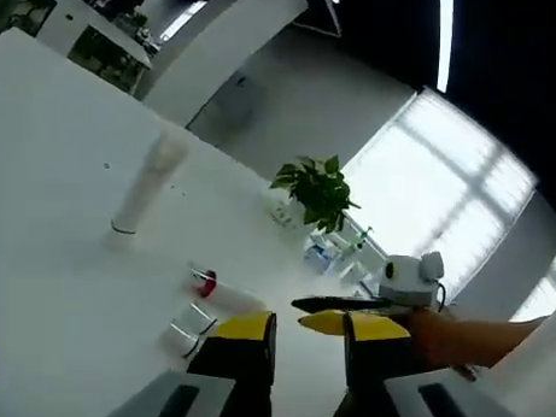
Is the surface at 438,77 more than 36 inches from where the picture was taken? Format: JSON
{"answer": true}
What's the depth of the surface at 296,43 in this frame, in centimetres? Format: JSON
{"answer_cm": 317.4}
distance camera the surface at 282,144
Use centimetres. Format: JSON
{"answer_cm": 294.2}
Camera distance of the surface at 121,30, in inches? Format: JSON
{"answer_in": 82.8}
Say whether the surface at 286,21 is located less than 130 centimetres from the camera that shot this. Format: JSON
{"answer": false}
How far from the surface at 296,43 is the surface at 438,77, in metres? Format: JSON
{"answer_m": 2.193}
